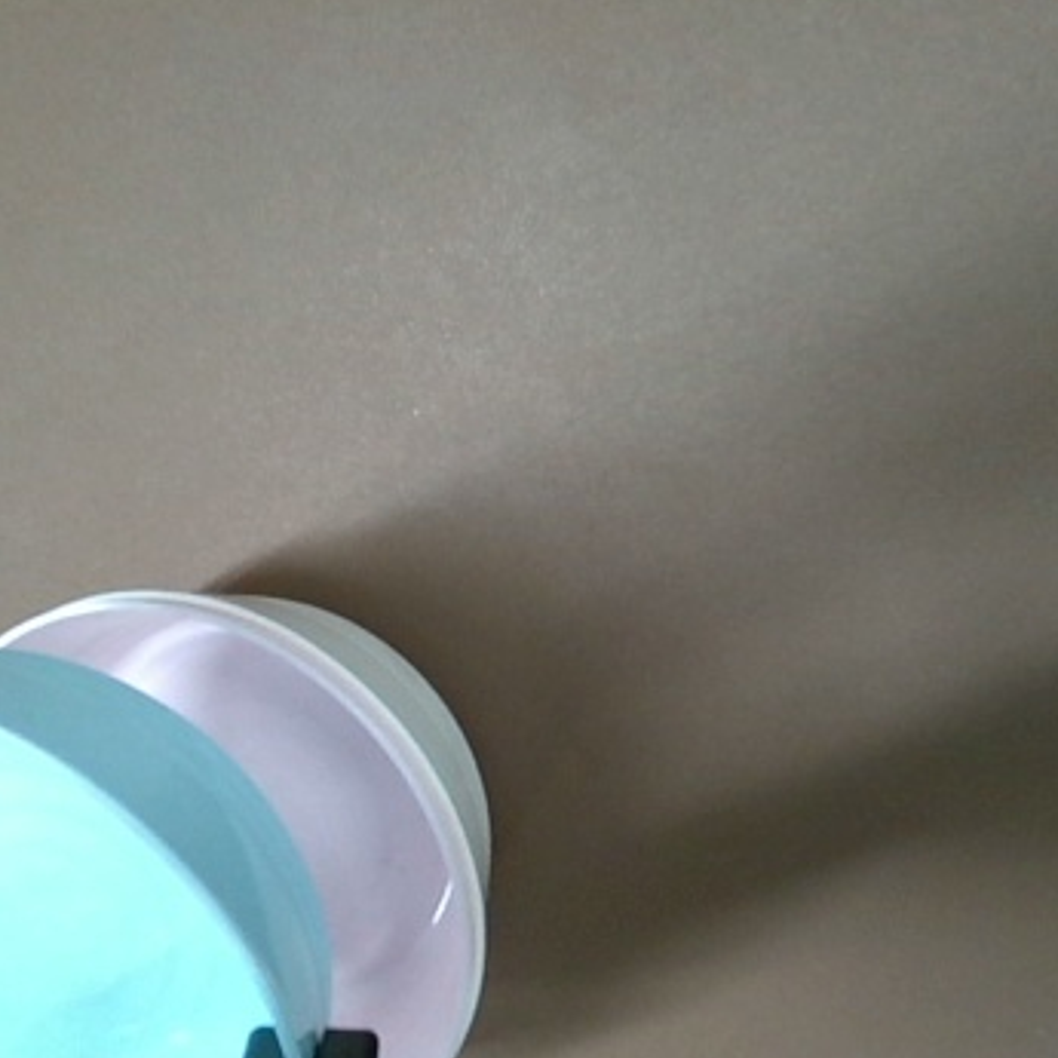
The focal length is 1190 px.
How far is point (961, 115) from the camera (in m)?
0.192
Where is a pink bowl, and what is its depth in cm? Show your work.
Location: (372, 851)
Opposite edges: (154, 592), (477, 997)
Span in pixels = √((477 − 154)² + (997 − 592)²) = 518 px
True span ≈ 10.4 cm
Distance = focal length × true span / span in pixels = 1190 × 10.4 / 518 = 23.9 cm
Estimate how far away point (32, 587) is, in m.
0.280
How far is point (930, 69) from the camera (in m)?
0.191
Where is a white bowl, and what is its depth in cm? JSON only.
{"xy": [437, 713], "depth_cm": 24.6}
